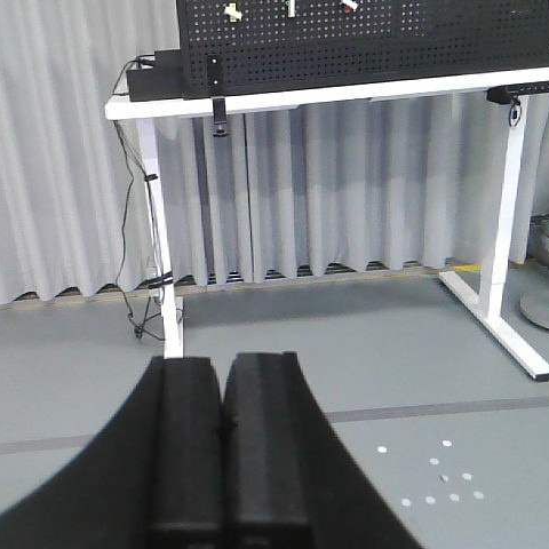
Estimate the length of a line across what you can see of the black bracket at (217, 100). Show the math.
Actual size: about 17.9 cm
Edge pixels: (213, 55), (221, 137)
Apparent size = sqrt((221 - 213)^2 + (137 - 55)^2) = 82 px
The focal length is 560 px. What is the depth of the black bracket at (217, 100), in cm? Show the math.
Depth = focal length * actual size / apparent size = 560 * 17.9 / 82 = 122.2 cm
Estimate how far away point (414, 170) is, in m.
2.118
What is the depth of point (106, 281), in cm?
226.4
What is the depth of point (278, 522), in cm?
7.1
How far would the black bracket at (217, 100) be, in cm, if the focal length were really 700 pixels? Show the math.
Depth = focal length * actual size / apparent size = 700 * 17.9 / 82 = 152.8 cm
